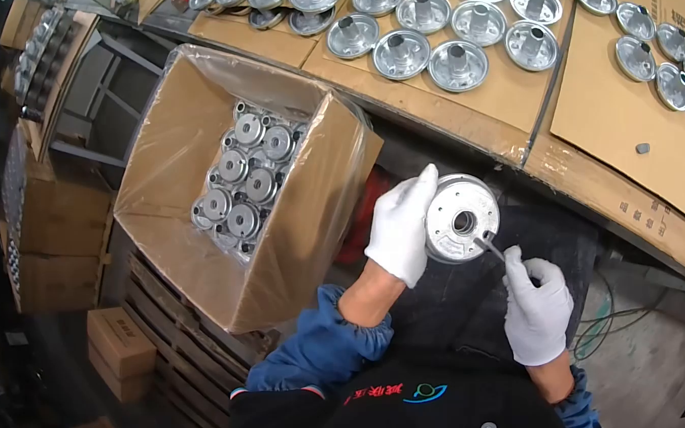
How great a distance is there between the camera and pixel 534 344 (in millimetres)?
252

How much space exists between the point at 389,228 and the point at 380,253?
2.4 cm

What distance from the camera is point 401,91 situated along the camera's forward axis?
1.491 ft

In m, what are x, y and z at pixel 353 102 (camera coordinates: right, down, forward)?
(0.017, -0.192, 0.514)

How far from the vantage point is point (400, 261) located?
276mm

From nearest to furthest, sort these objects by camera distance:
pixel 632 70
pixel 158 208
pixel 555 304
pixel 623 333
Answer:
pixel 555 304, pixel 632 70, pixel 158 208, pixel 623 333

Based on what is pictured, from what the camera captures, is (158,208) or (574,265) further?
(158,208)

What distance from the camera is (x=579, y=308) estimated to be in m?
0.410

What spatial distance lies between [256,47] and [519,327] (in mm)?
644

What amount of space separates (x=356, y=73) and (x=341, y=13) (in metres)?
0.140

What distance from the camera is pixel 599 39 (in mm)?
341

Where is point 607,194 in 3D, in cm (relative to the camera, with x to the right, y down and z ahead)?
(39.8, -1.7, 34.8)

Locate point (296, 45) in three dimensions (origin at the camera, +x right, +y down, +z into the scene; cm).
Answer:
(-9.3, -30.8, 51.6)

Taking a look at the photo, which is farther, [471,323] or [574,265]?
[574,265]

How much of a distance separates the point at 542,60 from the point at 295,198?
0.452 meters

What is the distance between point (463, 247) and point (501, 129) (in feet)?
0.763

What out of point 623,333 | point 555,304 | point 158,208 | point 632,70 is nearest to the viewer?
point 555,304

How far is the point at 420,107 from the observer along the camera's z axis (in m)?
0.448

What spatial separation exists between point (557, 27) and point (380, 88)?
13.73 inches

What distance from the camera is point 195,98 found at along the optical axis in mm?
663

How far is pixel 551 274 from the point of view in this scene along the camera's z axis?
26.1 cm

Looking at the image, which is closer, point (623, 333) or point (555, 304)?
point (555, 304)

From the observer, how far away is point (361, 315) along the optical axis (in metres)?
0.312
